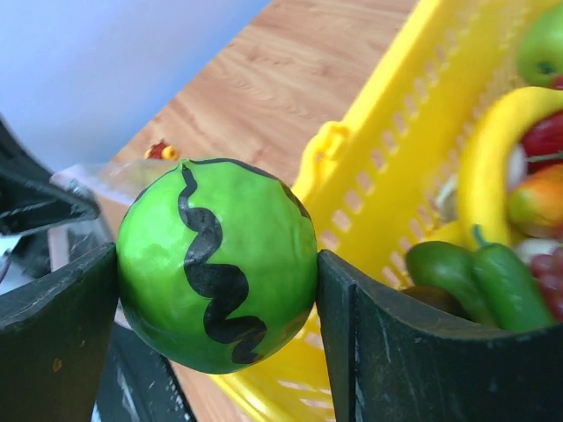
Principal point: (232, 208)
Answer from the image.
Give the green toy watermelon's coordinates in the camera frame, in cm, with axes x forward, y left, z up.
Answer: (11.3, 0.5, -1.7)
